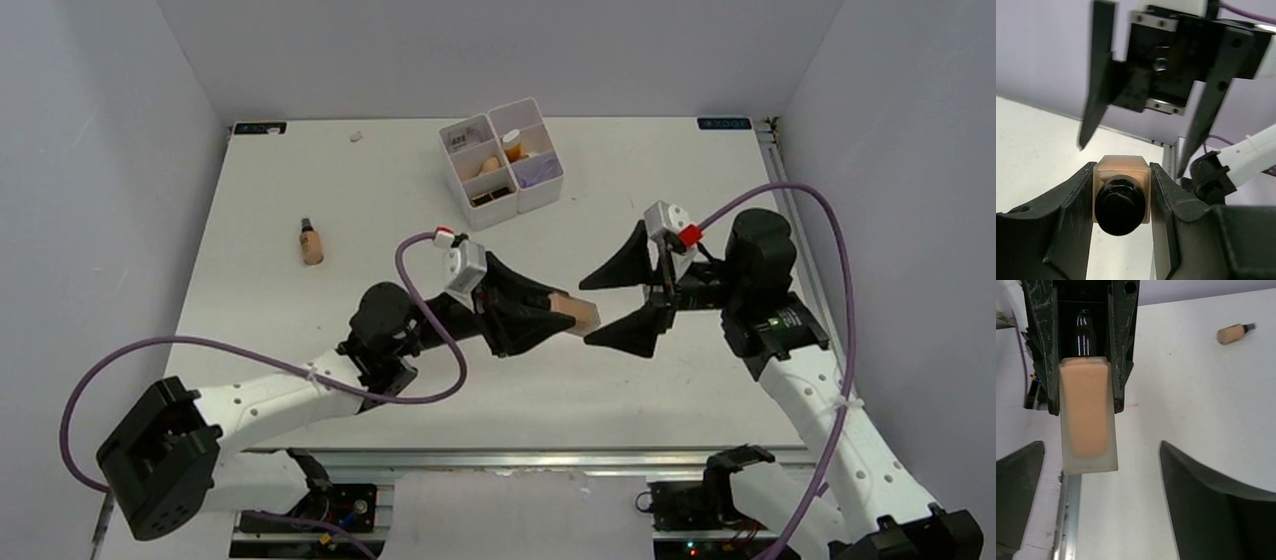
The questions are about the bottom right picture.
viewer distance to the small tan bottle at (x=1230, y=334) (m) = 0.56
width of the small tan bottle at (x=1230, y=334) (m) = 0.04
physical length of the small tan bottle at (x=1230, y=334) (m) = 0.10
